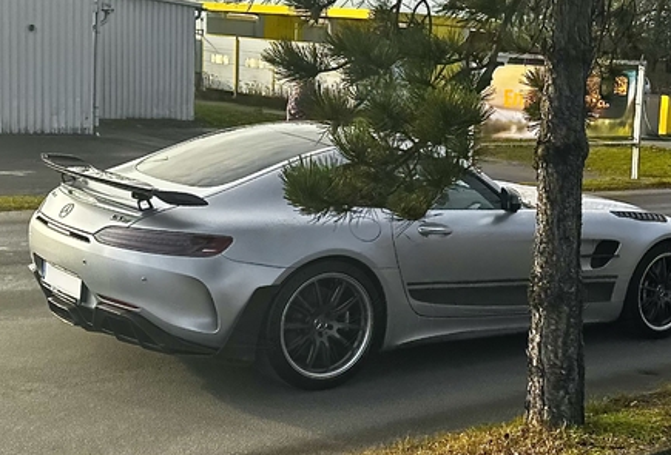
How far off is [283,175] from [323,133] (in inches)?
9.5

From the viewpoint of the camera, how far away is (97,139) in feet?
78.3

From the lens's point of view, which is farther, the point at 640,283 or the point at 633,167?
the point at 633,167

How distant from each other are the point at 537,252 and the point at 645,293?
124 inches

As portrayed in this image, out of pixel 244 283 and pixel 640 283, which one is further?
pixel 640 283

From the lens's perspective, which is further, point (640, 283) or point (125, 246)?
point (640, 283)

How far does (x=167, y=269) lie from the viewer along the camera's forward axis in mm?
5922

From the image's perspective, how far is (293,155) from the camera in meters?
6.72

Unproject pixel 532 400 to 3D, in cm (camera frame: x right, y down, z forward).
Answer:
(91, 79, 516)

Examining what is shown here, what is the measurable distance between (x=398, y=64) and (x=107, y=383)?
2.99m

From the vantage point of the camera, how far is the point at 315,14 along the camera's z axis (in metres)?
4.64

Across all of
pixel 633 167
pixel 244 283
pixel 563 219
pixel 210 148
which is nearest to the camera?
pixel 563 219

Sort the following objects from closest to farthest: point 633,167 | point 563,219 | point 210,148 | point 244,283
1. point 563,219
2. point 244,283
3. point 210,148
4. point 633,167

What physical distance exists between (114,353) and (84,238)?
0.95m

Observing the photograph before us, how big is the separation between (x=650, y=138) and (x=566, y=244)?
29.0 m

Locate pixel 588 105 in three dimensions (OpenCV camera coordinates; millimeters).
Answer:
(1216, -586, 5406)

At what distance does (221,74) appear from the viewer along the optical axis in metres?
37.8

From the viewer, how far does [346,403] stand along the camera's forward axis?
6.22 meters

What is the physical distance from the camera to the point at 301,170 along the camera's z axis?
448 cm

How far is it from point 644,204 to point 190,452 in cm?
1266

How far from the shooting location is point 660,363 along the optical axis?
7383mm

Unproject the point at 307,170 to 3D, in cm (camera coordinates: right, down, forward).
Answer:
(-11, -22, 446)

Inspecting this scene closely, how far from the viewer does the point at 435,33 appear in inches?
172
